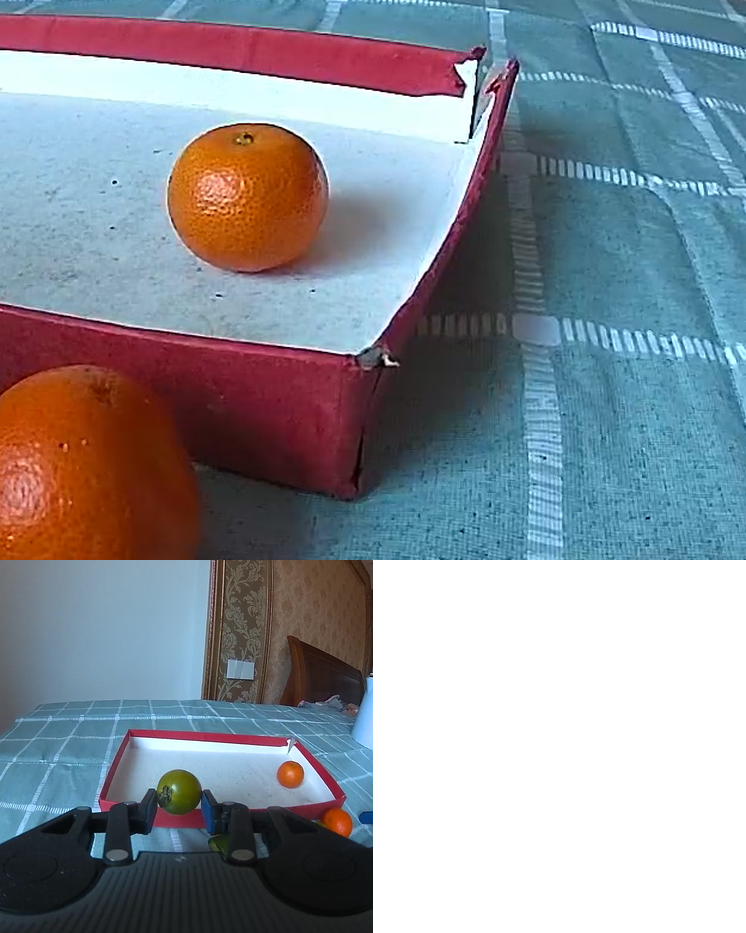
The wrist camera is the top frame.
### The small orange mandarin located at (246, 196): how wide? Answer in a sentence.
The small orange mandarin located at (246, 196) is roughly 1.7 inches across.

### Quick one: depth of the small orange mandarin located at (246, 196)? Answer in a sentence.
Looking through the camera, the small orange mandarin located at (246, 196) is about 9.0 inches away.

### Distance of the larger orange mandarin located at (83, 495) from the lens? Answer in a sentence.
From the viewpoint of this photo, the larger orange mandarin located at (83, 495) is 5.3 inches away.

